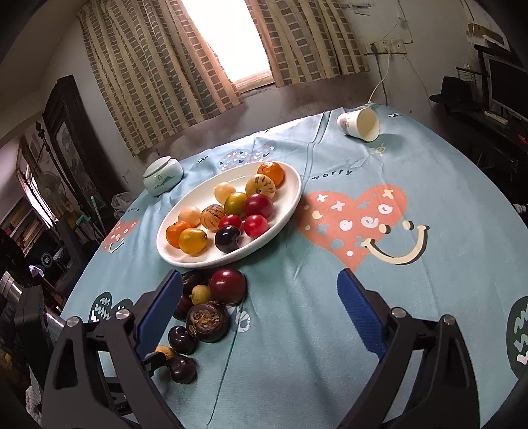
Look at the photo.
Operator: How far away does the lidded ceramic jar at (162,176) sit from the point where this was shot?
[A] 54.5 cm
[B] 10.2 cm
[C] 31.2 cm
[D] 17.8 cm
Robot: A
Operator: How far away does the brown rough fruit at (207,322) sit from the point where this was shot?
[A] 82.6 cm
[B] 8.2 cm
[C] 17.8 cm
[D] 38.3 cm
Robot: C
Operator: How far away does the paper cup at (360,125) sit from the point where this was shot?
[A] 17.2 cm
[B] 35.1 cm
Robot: B
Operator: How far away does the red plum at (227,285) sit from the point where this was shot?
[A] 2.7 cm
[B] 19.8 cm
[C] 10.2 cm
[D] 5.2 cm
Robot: B
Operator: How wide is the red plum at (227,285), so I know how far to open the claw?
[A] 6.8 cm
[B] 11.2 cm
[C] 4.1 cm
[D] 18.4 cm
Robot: C
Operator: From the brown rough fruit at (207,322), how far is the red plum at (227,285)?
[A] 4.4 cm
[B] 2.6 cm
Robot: A
